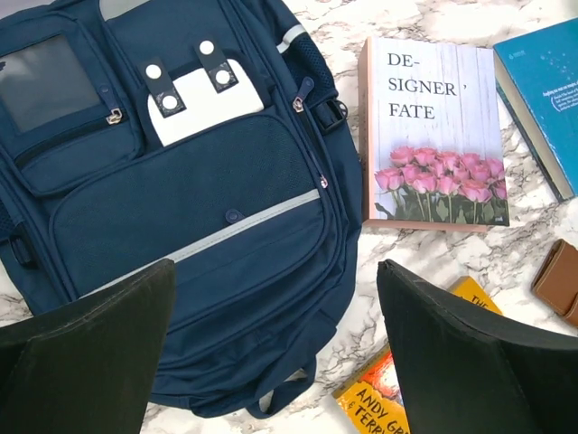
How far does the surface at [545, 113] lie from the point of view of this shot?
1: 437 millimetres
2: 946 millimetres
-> 1
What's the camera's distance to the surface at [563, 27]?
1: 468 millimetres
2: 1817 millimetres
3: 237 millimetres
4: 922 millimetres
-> 1
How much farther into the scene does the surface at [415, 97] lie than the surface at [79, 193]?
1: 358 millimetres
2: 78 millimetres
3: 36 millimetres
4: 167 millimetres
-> 2
